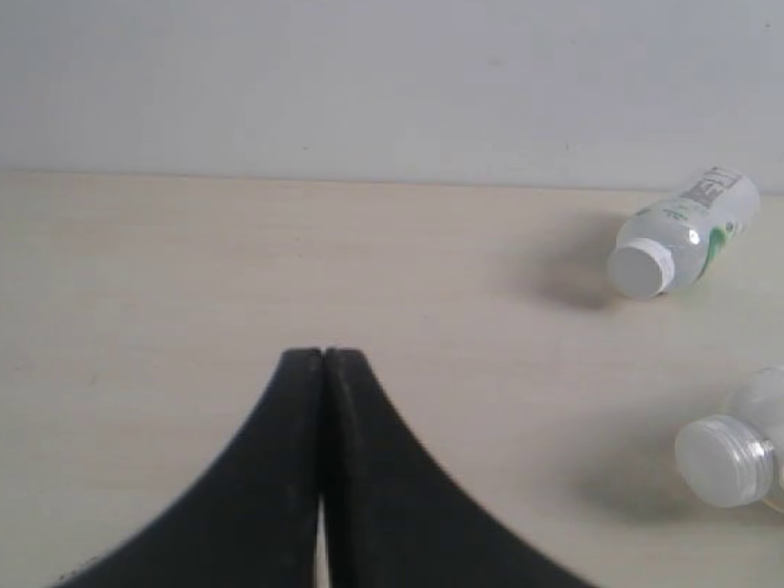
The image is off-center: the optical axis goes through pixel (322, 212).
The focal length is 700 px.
Assuming camera axes x right, y down, z forward, what's the position vector of the bottle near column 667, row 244 with respect to the gripper fingertips, in millimeters? Answer: (239, -9, 378)
